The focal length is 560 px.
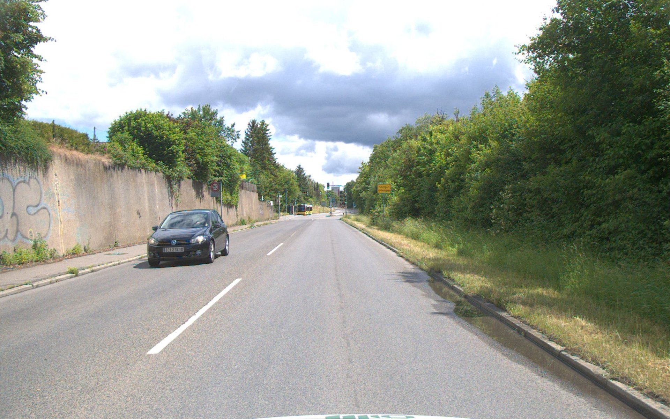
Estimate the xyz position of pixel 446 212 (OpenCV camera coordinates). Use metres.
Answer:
(5.80, 0.31, 30.73)

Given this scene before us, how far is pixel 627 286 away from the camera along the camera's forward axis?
28.7 ft

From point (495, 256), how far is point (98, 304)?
10517 millimetres

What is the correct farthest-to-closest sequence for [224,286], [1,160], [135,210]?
[135,210]
[1,160]
[224,286]

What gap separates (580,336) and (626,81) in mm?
7261

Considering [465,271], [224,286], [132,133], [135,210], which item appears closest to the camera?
[224,286]

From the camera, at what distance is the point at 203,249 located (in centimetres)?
1611

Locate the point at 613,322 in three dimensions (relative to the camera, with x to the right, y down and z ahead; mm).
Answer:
(3627, 1479, 7490)

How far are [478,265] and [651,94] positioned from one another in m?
5.44

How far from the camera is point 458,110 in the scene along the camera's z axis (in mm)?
56832

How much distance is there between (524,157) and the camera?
20.9 meters

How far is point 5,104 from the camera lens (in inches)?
556

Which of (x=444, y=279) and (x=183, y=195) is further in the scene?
(x=183, y=195)

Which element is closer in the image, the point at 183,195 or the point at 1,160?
the point at 1,160

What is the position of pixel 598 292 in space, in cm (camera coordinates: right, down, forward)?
(438, 140, 958)

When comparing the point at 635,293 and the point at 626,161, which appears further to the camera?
the point at 626,161

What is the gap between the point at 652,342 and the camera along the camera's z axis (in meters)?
6.26

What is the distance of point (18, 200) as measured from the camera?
1547 cm

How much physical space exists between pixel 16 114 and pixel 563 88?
47.9 feet

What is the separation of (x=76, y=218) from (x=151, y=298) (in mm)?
10875

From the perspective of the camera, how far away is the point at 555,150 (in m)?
18.3

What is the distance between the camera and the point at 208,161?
36.8 meters

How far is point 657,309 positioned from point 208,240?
11832 millimetres
